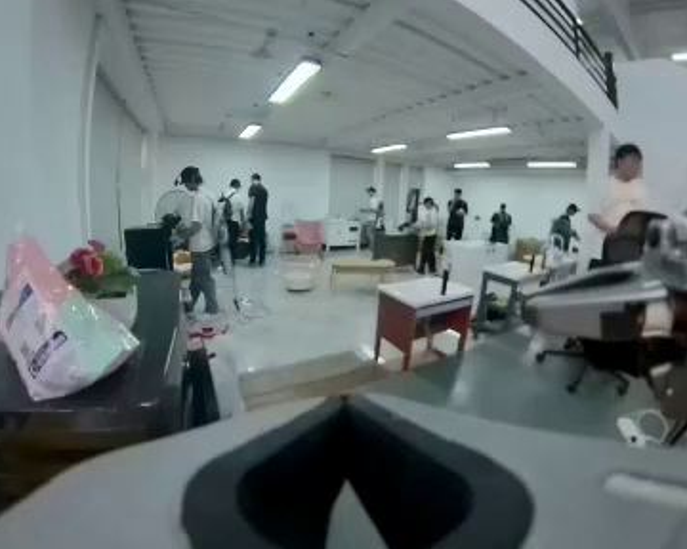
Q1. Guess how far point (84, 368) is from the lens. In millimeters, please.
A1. Looks like 248 mm.

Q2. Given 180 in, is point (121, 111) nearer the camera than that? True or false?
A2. true

